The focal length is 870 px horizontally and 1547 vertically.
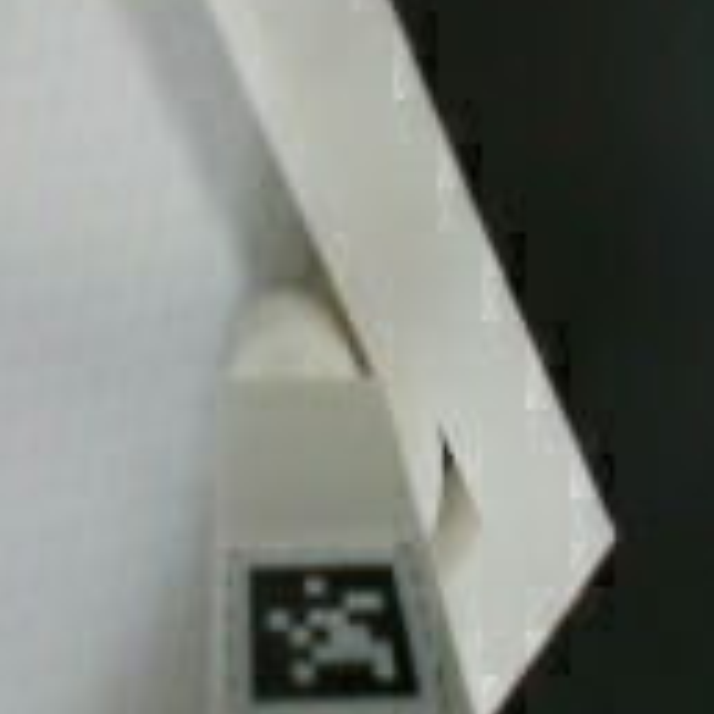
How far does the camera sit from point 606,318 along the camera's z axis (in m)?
0.21

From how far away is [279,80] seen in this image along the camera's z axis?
16.4cm

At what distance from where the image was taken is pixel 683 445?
0.693 feet

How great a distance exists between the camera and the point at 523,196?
200 mm

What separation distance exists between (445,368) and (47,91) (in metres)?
0.09

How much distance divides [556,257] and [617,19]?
31 millimetres

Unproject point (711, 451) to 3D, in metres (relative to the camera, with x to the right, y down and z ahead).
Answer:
(0.084, 0.013, 0.212)

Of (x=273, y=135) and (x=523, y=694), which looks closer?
(x=273, y=135)

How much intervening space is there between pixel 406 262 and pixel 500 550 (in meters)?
0.04

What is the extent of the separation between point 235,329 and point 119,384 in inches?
1.07

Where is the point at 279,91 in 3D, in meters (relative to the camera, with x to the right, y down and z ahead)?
(-0.015, -0.028, 0.165)

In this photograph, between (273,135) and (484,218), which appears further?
(484,218)

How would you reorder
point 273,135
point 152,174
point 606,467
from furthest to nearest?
point 606,467, point 152,174, point 273,135

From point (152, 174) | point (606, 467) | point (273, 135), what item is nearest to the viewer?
point (273, 135)

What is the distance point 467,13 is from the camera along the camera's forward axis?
0.19m

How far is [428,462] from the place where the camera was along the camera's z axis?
175 mm

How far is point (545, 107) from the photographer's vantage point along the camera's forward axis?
0.20 metres

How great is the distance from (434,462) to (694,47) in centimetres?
8.2

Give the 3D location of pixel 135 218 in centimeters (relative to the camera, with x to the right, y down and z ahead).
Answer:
(-4.8, -1.7, 19.0)

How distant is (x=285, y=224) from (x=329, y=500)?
0.298ft

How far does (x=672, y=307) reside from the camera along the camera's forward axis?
8.16 inches

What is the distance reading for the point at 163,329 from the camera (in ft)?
0.63
